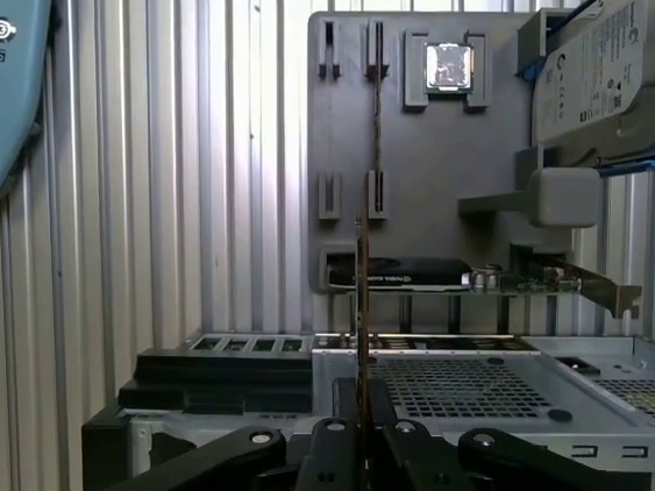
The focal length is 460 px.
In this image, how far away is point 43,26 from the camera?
0.325 metres

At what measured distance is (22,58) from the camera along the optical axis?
32.0cm

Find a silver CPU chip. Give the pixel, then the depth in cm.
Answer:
[448,65], 33.7 cm

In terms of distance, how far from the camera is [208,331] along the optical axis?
1.192 feet

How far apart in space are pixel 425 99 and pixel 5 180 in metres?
0.315

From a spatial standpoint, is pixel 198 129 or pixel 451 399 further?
pixel 198 129

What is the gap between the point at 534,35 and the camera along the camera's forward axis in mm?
319

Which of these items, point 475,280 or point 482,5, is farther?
point 482,5

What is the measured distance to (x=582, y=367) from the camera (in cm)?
32.4

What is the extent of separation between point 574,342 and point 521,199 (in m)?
0.184

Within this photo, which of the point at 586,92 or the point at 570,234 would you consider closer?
the point at 586,92

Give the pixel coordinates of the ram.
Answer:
[362, 304]

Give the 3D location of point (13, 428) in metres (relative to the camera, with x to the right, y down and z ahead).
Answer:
(-0.255, 0.149, 0.367)

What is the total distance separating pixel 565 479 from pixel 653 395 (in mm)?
245

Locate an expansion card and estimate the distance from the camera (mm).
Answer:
(421, 275), 284 mm

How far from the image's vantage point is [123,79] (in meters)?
0.353

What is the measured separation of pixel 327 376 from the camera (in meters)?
0.271

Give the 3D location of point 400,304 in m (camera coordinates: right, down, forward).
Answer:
(0.058, 0.047, 0.364)

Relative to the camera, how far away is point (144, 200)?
0.357 meters

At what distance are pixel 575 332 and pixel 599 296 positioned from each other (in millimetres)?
126
